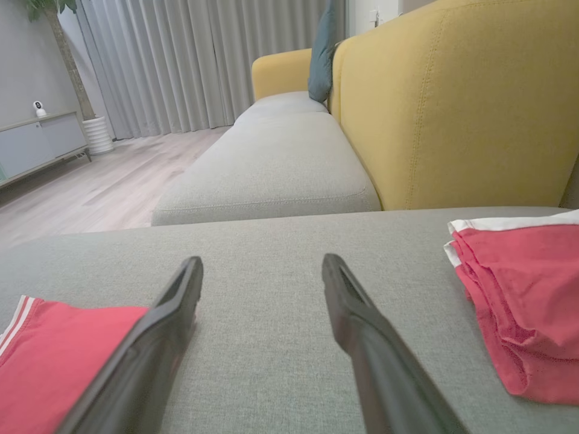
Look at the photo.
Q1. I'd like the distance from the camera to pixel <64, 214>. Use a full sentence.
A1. The image puts pixel <64, 214> at a depth of 5.4 feet.

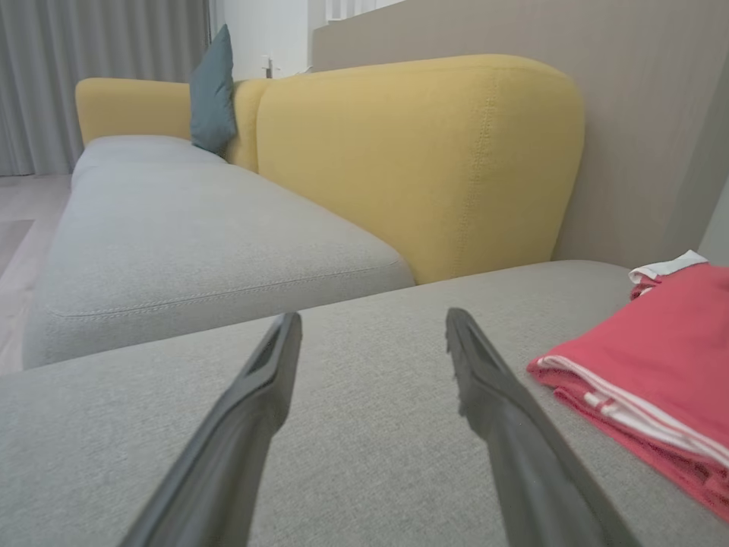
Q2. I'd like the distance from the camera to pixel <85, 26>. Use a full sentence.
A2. The image puts pixel <85, 26> at a depth of 8.7 feet.

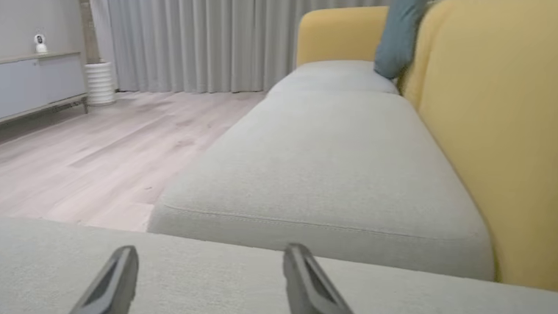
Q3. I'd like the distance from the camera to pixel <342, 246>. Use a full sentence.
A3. The image puts pixel <342, 246> at a depth of 1.8 feet.

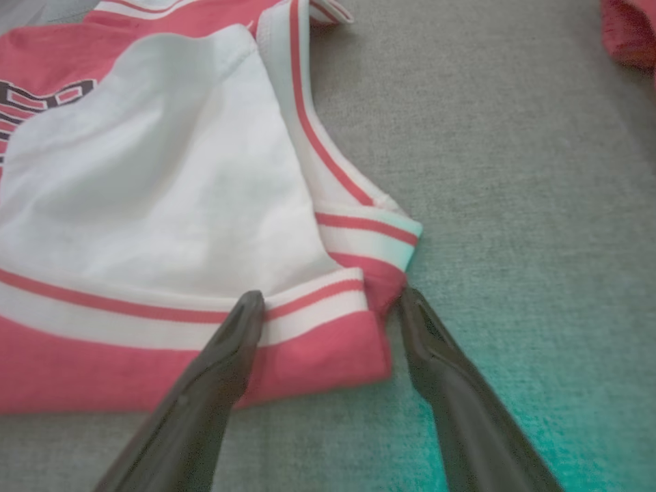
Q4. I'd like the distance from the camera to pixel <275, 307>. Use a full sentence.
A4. The image puts pixel <275, 307> at a depth of 0.3 feet.

